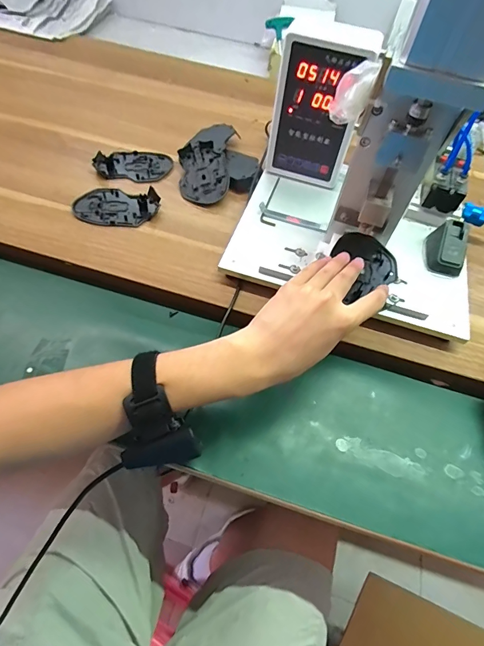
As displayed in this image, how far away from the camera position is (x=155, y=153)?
60.6cm

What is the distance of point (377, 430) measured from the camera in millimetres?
411

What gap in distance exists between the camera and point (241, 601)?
1.498 feet

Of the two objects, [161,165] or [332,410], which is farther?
[161,165]

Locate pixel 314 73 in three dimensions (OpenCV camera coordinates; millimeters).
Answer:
(88, -300, 446)

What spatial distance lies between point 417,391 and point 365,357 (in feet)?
0.229

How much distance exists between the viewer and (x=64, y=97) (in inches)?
26.15

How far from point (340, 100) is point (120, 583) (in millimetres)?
579

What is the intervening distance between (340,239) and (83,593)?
0.506 meters

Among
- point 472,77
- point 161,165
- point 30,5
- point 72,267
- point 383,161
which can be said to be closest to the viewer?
point 472,77

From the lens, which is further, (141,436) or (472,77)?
(141,436)

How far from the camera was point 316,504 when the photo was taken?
36.9 cm

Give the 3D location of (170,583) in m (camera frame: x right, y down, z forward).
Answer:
(-0.165, 0.597, 0.853)

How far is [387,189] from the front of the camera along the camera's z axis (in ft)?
1.176

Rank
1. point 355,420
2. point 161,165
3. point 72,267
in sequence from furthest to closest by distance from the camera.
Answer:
point 161,165 > point 72,267 > point 355,420

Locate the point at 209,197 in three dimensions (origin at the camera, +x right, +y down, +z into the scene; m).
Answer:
(-0.049, -0.187, 0.552)

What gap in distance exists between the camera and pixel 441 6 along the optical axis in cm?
22.6

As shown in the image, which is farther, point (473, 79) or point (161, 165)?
point (161, 165)

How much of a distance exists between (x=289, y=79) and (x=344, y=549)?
110.2 centimetres

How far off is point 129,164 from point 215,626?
2.123ft

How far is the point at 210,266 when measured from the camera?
48.9 centimetres

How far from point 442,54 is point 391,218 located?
0.180 metres

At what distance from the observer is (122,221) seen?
1.686 feet
